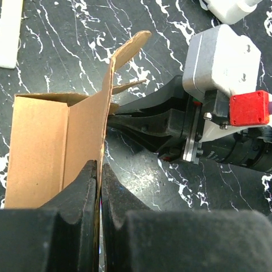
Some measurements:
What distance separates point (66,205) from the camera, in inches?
3.1 in
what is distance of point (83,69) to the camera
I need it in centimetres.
32.4 cm
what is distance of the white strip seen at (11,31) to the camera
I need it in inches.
11.2 in
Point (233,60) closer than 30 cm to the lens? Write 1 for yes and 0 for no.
1
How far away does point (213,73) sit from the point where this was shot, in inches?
5.9 in
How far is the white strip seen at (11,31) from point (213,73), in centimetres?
25.7 cm
